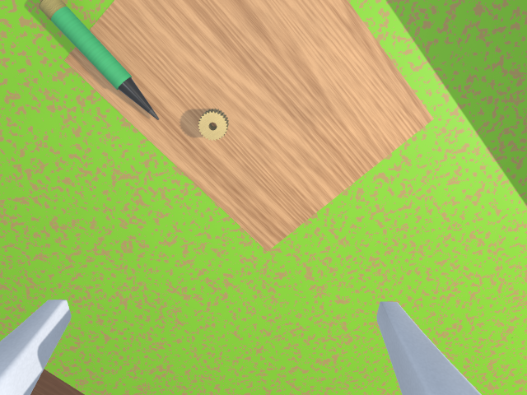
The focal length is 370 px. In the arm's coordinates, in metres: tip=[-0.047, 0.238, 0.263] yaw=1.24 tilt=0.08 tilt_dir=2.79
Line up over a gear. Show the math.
Gear: at (212, 129)
Going straight down, the gripper lands at: (244, 140)
Error right in the image: about -0.029 m
Error up in the image: about 0.014 m
Image right, in the arm's axes = (cos(yaw), sin(yaw)) = (cos(1.24), sin(1.24)) = (0.325, 0.946)
Image up, in the arm's axes = (-sin(yaw), cos(yaw)) = (-0.946, 0.325)
Move = error right * image right + error up * image up = -0.029 * (0.325, 0.946) + 0.014 * (-0.946, 0.325) = (-0.023, -0.023) m
New position = tip + move = (-0.047, 0.238) + (-0.023, -0.023) = (-0.070, 0.215) m
Distance to move = sqrt((-0.023)^2 + (-0.023)^2) = 0.033 m
Already lined up (within 0.02 m)? 0.033 >= 0.02, so no
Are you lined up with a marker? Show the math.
Marker: at (94, 51)
Going straight down, the gripper lands at: (244, 140)
Error right in the image: about -0.125 m
Error up in the image: about 0.079 m
Image right, in the arm's axes = (cos(yaw), sin(yaw)) = (cos(1.24), sin(1.24)) = (0.325, 0.946)
Image up, in the arm's axes = (-sin(yaw), cos(yaw)) = (-0.946, 0.325)
Move = error right * image right + error up * image up = -0.125 * (0.325, 0.946) + 0.079 * (-0.946, 0.325) = (-0.115, -0.093) m
New position = tip + move = (-0.047, 0.238) + (-0.115, -0.093) = (-0.162, 0.145) m
Distance to move = sqrt((-0.115)^2 + (-0.093)^2) = 0.148 m
Lined up (within 0.02 m)? 0.148 >= 0.02, so no
